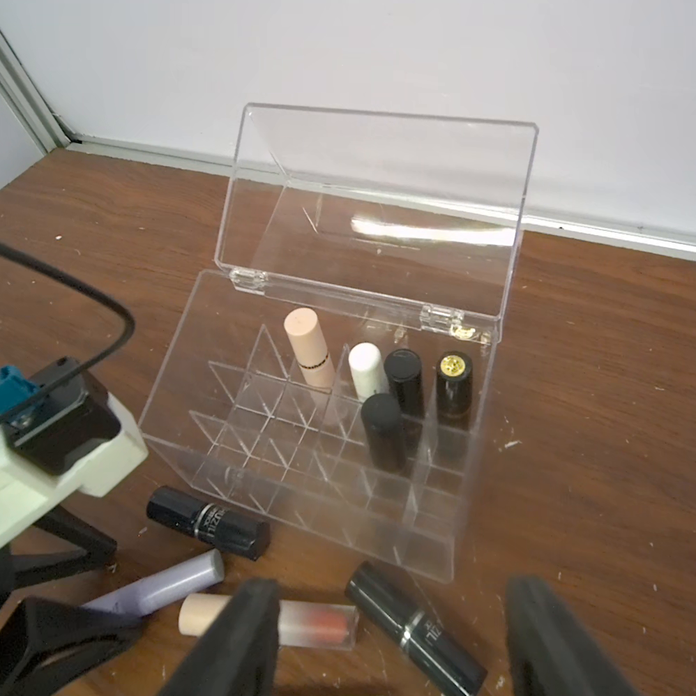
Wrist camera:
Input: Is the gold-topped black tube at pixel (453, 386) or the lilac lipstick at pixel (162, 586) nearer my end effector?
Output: the gold-topped black tube
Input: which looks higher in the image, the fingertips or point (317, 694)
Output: the fingertips
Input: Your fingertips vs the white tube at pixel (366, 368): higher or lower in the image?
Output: lower
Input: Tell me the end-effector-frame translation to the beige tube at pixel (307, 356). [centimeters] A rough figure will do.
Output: left 4 centimeters, then down 5 centimeters, then forward 18 centimeters
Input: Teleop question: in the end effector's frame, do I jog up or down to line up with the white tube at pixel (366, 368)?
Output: down
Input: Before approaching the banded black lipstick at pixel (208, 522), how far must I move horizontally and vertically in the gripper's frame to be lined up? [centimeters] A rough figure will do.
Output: left 10 centimeters, then down 14 centimeters
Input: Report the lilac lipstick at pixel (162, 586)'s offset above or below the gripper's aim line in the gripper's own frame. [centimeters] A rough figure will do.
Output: down 15 centimeters
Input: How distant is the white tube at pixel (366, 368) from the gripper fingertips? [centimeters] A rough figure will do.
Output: 17 centimeters
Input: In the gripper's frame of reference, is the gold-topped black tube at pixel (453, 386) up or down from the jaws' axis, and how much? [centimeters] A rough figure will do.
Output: down 5 centimeters
